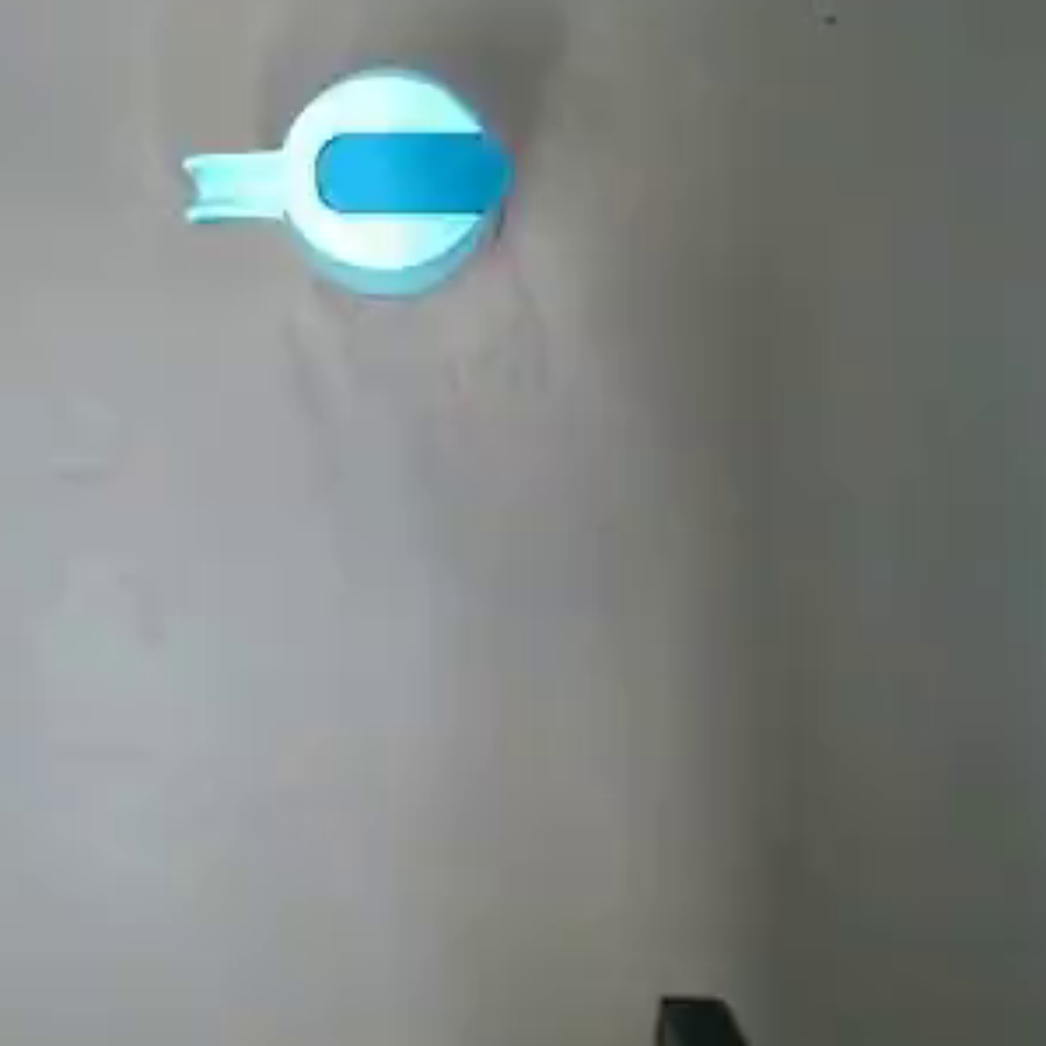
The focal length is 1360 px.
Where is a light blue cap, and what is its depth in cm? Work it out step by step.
Position in the image: (390, 183)
Opposite edges: (312, 257), (394, 71)
Span in pixels = sqrt((394 - 312)**2 + (257 - 71)**2) = 203 px
Physical span ~ 5.6 cm
Depth = focal length * physical span / span in pixels = 1360 * 5.6 / 203 = 37.5 cm
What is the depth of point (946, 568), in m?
0.590
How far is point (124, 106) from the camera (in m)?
0.566
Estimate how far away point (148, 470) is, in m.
0.598
